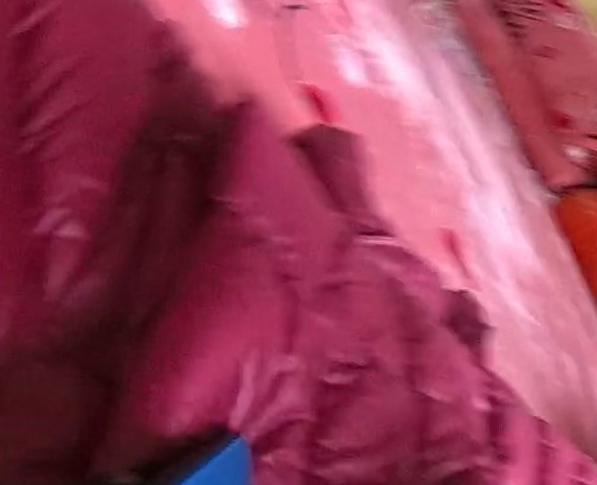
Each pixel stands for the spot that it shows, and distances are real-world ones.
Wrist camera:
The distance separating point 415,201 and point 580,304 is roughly 0.819 metres.
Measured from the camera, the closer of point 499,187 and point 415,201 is point 415,201.
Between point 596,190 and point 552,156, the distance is 0.131 metres.
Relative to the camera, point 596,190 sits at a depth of 1.466 metres.
